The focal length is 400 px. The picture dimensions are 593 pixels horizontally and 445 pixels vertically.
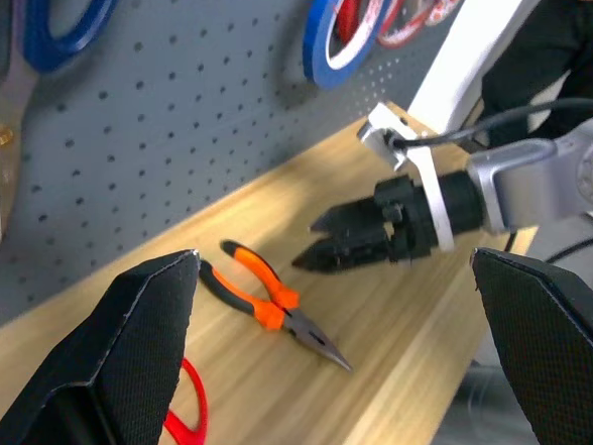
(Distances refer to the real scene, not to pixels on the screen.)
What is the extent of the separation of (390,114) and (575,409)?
249 millimetres

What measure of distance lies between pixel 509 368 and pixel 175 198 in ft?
1.04

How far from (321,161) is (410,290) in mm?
193

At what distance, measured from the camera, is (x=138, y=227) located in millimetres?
343

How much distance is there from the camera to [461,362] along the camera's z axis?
366 millimetres

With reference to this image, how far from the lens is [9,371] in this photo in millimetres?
264

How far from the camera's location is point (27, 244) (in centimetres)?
26.2

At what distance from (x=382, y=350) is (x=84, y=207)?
268 millimetres

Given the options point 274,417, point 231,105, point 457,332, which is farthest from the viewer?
point 457,332

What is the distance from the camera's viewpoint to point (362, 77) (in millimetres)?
499

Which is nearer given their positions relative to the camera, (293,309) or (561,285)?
(561,285)

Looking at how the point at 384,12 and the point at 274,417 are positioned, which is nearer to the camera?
the point at 274,417

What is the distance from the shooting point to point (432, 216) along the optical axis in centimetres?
28.8

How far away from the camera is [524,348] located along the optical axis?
79 millimetres

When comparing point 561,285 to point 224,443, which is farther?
point 224,443

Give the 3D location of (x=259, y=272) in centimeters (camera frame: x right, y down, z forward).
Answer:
(-3.4, 4.6, 36.4)

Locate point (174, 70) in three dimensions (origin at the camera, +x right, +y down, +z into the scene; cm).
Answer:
(-8.1, -10.1, 26.5)

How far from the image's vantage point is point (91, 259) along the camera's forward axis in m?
0.32

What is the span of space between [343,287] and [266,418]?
142 mm

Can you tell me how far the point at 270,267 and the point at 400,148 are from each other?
161 millimetres

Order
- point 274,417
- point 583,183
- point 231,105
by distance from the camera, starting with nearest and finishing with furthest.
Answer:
point 583,183 < point 274,417 < point 231,105

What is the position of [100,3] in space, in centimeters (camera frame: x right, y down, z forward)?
(-8.1, -9.1, 16.4)

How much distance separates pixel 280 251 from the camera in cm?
39.2
